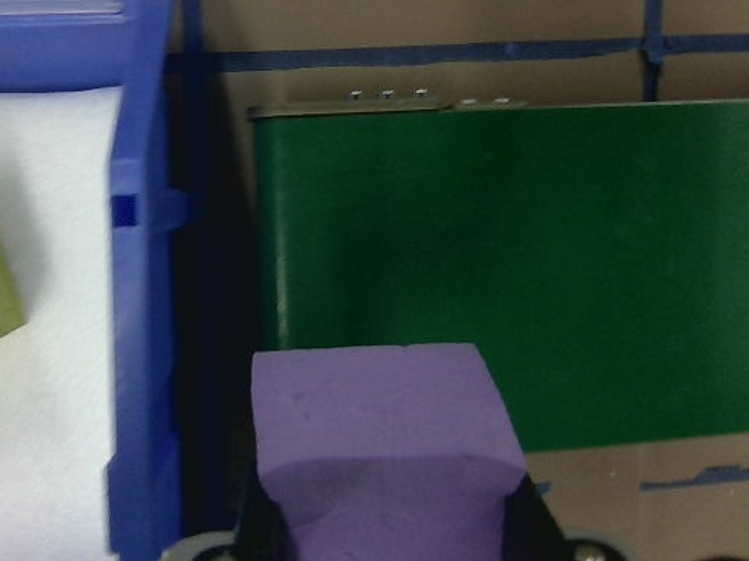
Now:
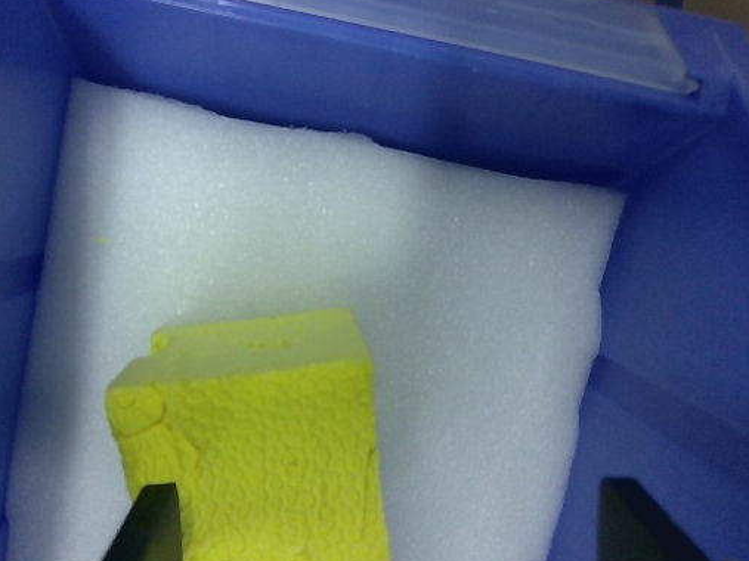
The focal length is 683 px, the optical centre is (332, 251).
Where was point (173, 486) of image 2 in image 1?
on the gripper
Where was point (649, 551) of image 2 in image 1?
on the gripper
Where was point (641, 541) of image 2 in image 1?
on the gripper
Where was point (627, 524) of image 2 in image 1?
on the gripper
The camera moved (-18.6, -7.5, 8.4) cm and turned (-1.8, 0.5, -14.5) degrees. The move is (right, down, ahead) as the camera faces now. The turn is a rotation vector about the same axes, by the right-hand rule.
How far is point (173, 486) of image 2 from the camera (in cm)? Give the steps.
Same point in image 1: it moves with the camera, so can't triangulate
Depth ≈ 13.7 cm
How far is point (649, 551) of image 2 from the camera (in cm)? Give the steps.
Same point in image 1: it moves with the camera, so can't triangulate
Depth ≈ 11.7 cm
